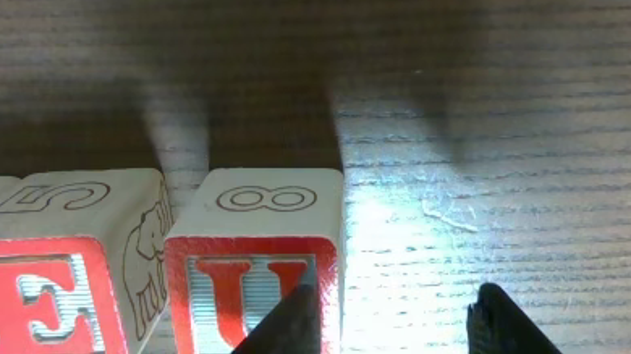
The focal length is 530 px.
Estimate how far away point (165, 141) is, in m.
0.114
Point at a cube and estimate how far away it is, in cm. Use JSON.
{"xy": [258, 238], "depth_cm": 9.1}
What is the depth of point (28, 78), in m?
0.108
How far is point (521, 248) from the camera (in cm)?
12.7
